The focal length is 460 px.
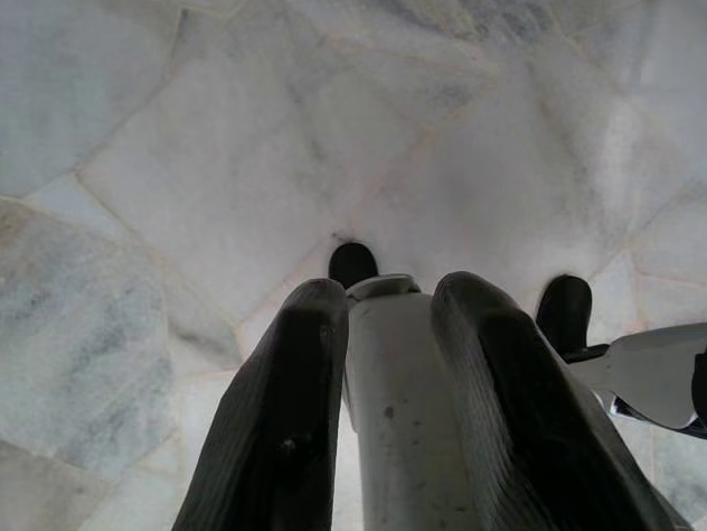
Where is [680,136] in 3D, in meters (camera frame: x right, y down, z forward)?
(0.484, -0.192, 0.661)

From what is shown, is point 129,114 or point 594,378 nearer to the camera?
point 594,378

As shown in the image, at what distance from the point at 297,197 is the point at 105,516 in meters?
0.544

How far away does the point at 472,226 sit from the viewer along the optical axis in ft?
2.139

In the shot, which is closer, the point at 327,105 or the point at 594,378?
the point at 594,378

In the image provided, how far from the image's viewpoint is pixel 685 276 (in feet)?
2.171

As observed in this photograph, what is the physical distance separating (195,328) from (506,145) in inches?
20.51

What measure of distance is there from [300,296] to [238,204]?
1.924 ft

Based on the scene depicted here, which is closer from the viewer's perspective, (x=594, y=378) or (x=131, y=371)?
(x=594, y=378)

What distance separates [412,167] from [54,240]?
0.522 m

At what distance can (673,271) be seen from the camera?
662 mm

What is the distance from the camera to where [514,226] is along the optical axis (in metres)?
0.654

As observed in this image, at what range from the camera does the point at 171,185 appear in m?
0.646

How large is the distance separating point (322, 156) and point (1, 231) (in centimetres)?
47.0

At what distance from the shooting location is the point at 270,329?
0.080m

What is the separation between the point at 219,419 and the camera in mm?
70

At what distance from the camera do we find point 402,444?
11.9 cm

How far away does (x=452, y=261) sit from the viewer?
0.652m

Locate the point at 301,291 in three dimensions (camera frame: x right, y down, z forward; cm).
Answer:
(-1.0, 0.5, 9.1)

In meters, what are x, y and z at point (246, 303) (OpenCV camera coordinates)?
(-0.153, 0.054, 0.652)

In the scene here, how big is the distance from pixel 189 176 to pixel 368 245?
273 millimetres
